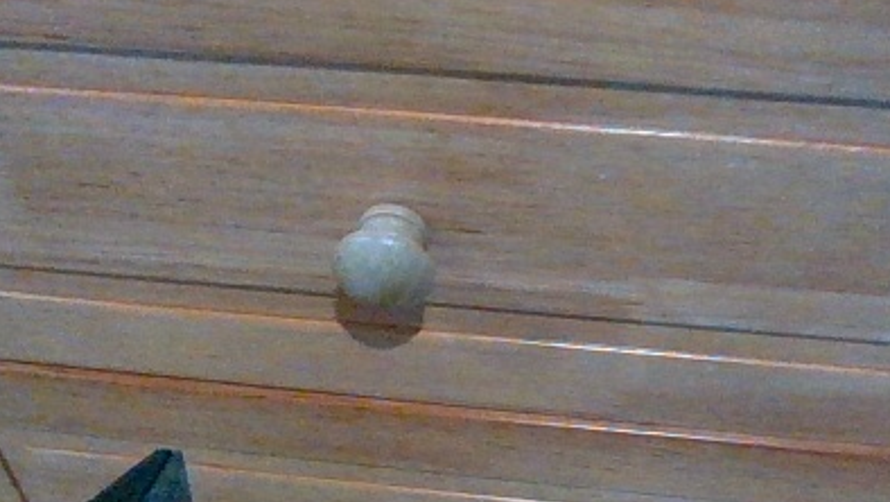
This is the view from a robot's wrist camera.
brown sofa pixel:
Not in the image
the round knob_width:
23 millimeters
